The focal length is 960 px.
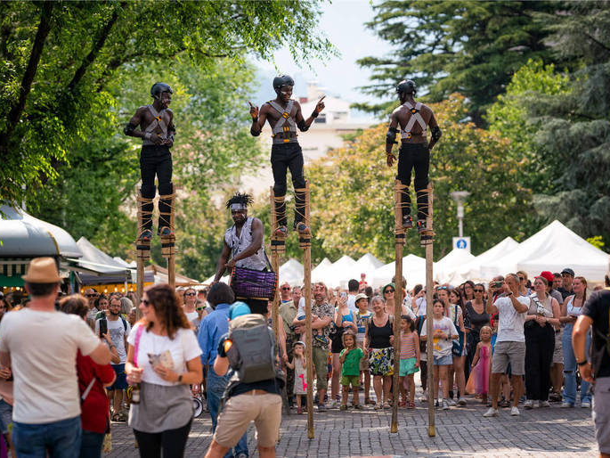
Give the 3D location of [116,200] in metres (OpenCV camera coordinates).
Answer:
(-6.68, -0.99, 33.84)

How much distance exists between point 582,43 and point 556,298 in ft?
87.4

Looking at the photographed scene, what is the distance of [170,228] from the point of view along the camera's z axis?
13005 millimetres

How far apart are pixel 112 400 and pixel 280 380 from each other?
30.5 feet

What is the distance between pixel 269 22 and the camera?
17.0 m

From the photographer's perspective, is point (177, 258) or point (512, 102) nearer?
point (512, 102)

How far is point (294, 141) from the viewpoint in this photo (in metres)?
13.5

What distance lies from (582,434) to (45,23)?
9824 mm

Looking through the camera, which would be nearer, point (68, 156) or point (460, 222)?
point (68, 156)

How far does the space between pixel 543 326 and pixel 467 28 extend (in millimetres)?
38089

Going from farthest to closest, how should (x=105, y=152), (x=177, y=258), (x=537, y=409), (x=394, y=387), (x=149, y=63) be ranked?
(x=177, y=258) > (x=105, y=152) > (x=149, y=63) > (x=537, y=409) > (x=394, y=387)

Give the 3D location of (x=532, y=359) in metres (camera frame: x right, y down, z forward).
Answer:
(3.83, 2.20, 16.23)

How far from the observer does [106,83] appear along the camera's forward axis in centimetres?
1918

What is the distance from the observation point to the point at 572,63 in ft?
160

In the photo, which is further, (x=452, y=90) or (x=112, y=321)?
(x=452, y=90)

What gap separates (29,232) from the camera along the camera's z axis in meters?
21.4

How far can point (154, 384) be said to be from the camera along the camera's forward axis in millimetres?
7253

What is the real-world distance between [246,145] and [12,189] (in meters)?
30.8

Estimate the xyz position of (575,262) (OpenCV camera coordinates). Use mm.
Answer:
(6846, 845, 24373)

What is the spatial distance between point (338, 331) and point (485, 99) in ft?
121

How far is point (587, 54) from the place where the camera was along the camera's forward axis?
4132 cm

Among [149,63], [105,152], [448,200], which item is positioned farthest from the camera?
[448,200]

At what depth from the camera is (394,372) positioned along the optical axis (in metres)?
13.5
